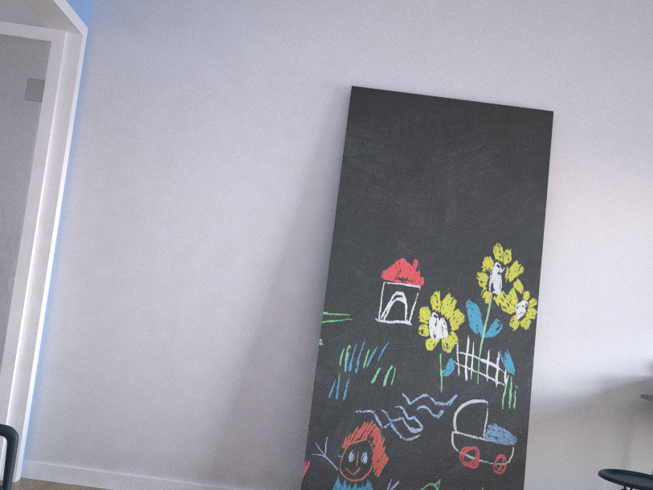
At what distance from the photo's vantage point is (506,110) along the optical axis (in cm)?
339

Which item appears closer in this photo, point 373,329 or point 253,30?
point 373,329

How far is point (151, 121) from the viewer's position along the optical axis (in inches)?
133

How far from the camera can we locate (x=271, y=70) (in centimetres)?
341

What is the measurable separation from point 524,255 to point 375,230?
2.26 feet

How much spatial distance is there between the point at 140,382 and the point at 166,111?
1.29 metres

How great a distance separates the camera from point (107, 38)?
340 cm

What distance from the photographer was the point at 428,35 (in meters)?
3.44

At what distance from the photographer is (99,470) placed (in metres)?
3.24

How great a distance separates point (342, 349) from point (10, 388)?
4.93ft

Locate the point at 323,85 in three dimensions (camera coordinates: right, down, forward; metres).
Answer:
(-0.02, -0.76, 3.41)

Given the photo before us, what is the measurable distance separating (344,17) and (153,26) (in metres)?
0.92

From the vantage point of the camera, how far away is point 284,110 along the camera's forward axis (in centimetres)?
340

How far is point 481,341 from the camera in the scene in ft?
10.5

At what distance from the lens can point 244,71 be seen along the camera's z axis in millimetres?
3405

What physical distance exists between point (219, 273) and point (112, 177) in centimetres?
69

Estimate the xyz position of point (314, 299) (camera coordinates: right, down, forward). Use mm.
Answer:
(-57, 254, 3330)

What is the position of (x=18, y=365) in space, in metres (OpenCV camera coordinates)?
(-1.40, 0.55, 3.18)

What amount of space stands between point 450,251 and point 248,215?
95cm
